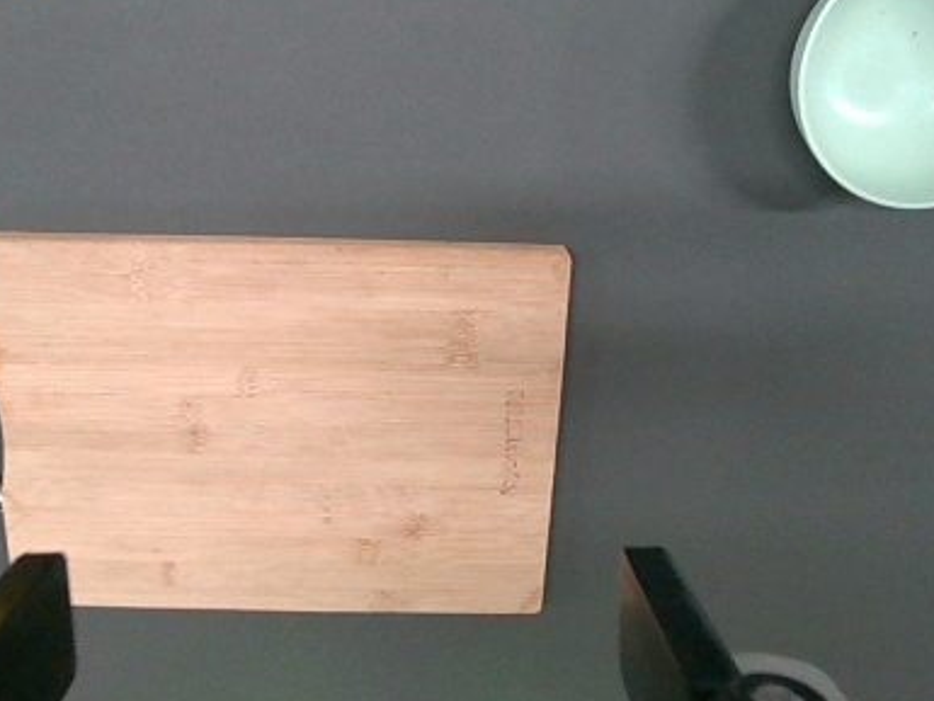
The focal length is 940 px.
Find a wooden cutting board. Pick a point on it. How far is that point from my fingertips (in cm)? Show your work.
Where the fingertips would meet: at (348, 610), depth ~ 16.4 cm
Wooden cutting board: at (251, 420), depth ~ 54.7 cm
Forward = object depth - fingertip depth = 54.7 - 16.4 = 38.3 cm
Right of the fingertips ~ -8.1 cm
Down from the fingertips ~ 3.4 cm
Total distance = sqrt(forward**2 + right**2 + down**2) = sqrt(38.3**2 + (-8.1)**2 + 3.4**2) = 39.3 cm
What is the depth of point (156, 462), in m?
0.555
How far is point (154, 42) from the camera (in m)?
0.496
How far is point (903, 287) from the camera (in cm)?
54.0
